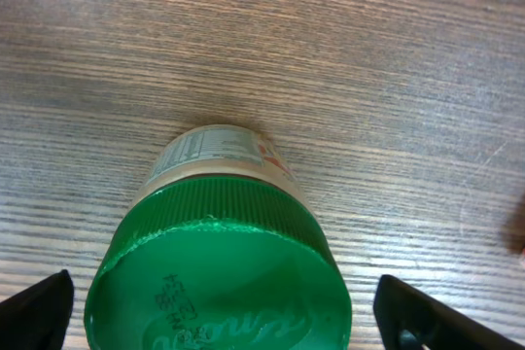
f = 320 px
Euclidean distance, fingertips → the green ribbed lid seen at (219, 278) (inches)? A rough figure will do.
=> 1 inch
